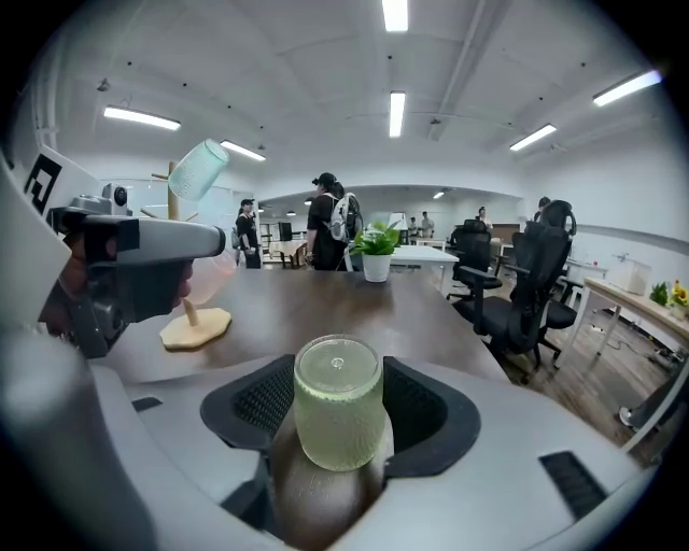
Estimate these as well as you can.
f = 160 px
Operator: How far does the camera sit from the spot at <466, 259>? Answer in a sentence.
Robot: The distance from the camera to the spot at <466, 259> is 174.0 cm.
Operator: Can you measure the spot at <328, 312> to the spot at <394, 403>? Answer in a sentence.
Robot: The distance from the spot at <328, 312> to the spot at <394, 403> is 30.7 cm.
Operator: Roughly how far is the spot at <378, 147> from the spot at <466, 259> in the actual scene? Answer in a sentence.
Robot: The 3D distance between the spot at <378, 147> and the spot at <466, 259> comes to 358.3 cm.
